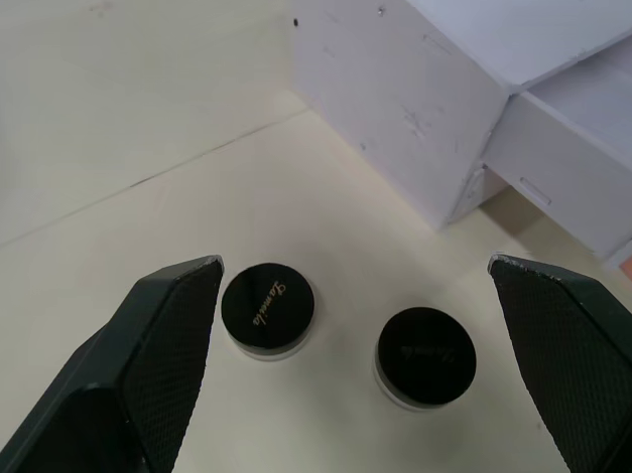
> Which of the spot at (547,405) and the spot at (268,356) is the camera farther from?
the spot at (268,356)
> Which sits closer to the camera, the spot at (410,428) or the spot at (431,216), in this frame?
the spot at (410,428)
> What's the camera depth reading for the spot at (326,61)?
29.2 cm
> In three-dimensional space, how far apart are the spot at (410,428) and the spot at (547,405)?
14.5 cm
